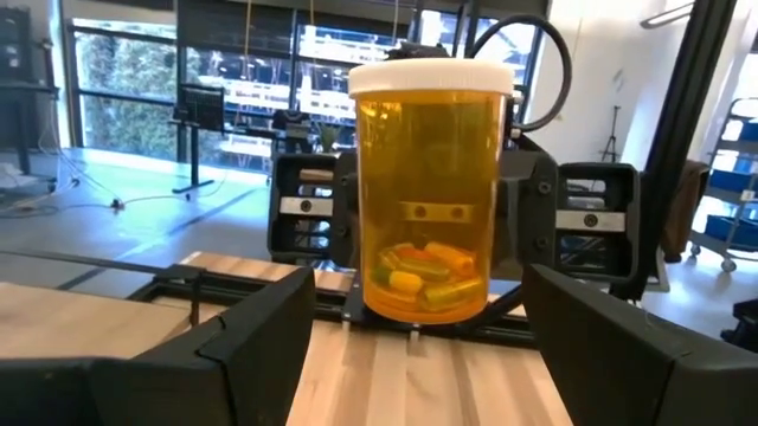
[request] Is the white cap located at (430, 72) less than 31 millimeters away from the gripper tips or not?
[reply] No
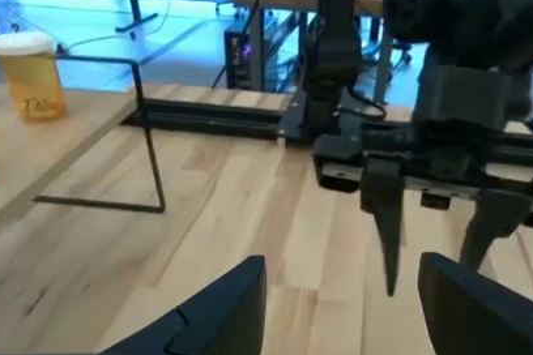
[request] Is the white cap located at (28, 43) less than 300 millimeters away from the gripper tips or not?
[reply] No
